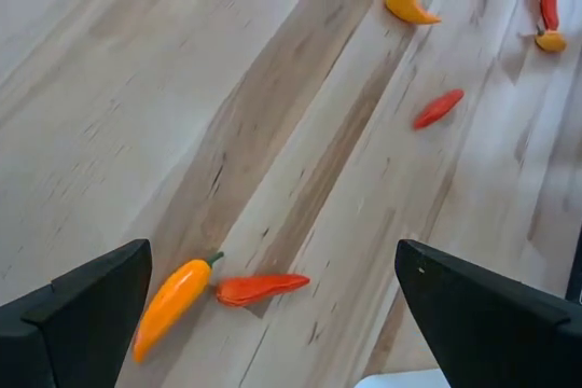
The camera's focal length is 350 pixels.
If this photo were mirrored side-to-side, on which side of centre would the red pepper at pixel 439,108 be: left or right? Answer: left
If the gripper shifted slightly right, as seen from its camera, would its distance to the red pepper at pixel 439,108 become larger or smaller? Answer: smaller
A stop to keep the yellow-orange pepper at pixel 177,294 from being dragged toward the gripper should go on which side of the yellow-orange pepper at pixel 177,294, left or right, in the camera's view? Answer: right
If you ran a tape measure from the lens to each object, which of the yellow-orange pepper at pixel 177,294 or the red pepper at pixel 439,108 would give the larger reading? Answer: the red pepper
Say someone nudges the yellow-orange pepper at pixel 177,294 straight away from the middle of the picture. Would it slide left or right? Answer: left
